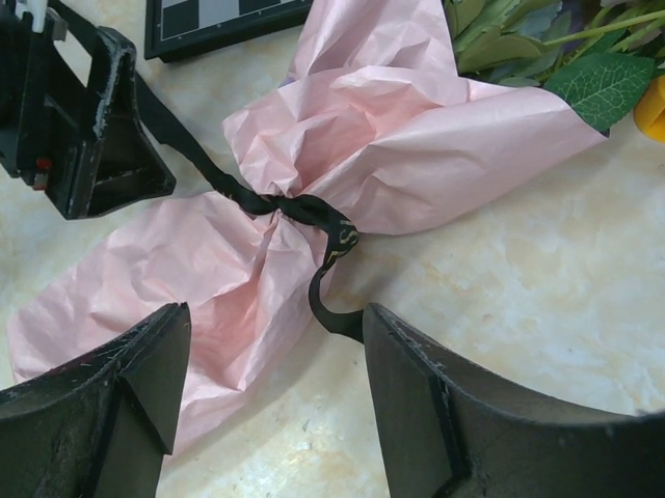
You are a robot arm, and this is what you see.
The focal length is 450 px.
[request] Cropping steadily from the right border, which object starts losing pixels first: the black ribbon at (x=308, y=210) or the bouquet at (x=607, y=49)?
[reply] The bouquet.
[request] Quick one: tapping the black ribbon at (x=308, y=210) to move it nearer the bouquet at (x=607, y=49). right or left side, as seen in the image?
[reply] Left.
